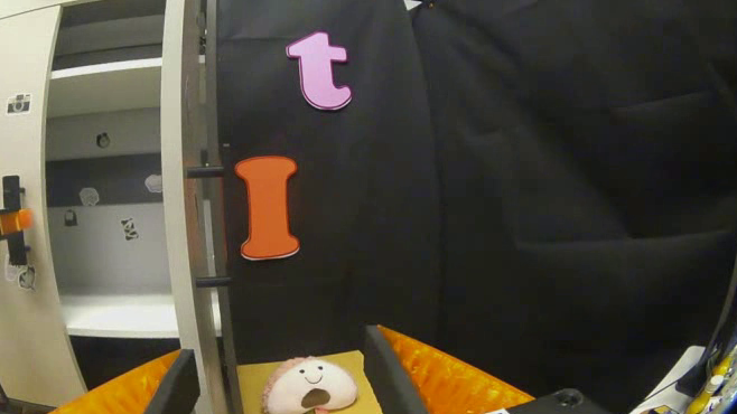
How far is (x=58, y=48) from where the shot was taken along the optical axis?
0.316m

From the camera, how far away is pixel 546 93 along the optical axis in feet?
1.869

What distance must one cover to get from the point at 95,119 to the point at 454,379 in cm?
54.9

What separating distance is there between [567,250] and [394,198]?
0.367m

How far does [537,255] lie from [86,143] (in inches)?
30.53

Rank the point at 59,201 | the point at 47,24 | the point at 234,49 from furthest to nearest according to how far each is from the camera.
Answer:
the point at 234,49 > the point at 59,201 > the point at 47,24

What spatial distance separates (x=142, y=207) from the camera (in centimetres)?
43.2

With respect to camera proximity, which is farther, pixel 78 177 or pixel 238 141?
pixel 238 141

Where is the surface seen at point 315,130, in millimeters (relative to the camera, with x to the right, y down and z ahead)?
(-100, -170, 680)

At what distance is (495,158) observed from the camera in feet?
2.217

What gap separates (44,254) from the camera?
23.3cm

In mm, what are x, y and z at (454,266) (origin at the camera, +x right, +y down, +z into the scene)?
(191, 145, 760)

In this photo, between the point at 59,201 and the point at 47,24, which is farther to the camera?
the point at 59,201

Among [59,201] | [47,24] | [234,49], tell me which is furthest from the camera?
[234,49]

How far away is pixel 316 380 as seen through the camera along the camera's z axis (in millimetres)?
481

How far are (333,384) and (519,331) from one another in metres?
0.376

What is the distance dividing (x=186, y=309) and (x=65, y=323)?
0.796 ft

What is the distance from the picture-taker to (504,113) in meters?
0.654

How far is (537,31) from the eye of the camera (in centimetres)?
55.0

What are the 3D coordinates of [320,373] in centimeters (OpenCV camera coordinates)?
(-5.7, 28.7, 49.1)

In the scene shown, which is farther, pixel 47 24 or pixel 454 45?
pixel 454 45

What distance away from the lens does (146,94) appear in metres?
0.357

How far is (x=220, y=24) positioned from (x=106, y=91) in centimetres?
40.2
